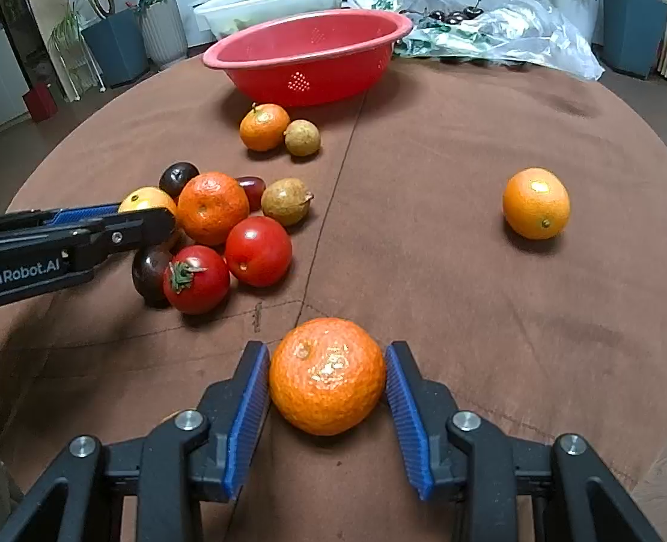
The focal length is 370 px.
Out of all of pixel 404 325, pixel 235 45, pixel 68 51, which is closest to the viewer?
pixel 404 325

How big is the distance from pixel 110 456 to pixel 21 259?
2.89 inches

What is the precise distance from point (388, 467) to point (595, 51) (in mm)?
2570

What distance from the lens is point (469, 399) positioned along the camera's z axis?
0.128 meters

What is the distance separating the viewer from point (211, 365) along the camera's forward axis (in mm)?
152

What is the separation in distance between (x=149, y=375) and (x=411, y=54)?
374mm

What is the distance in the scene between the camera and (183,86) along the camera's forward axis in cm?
40.6

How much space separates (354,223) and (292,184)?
0.129 ft

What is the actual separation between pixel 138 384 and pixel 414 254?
0.146 metres

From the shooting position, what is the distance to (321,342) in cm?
11.7

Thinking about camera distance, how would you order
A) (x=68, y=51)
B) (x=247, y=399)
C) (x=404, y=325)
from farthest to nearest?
(x=68, y=51) > (x=404, y=325) > (x=247, y=399)

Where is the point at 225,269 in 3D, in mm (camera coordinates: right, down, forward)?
(-48, 0, 160)

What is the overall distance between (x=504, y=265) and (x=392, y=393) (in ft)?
0.313

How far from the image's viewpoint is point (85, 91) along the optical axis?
92.85 inches

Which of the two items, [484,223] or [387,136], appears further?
[387,136]

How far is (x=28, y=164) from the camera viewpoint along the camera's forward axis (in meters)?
1.681

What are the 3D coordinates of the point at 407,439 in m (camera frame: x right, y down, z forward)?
(0.019, 0.042, 0.084)

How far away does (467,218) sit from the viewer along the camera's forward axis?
189 mm

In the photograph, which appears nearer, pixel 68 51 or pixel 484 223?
pixel 484 223

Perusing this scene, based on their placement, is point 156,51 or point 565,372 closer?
point 565,372

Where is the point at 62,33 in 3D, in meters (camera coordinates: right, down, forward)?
(-2.134, -1.855, 1.848)

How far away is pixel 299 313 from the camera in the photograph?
0.537ft

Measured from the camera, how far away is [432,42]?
1.026 feet
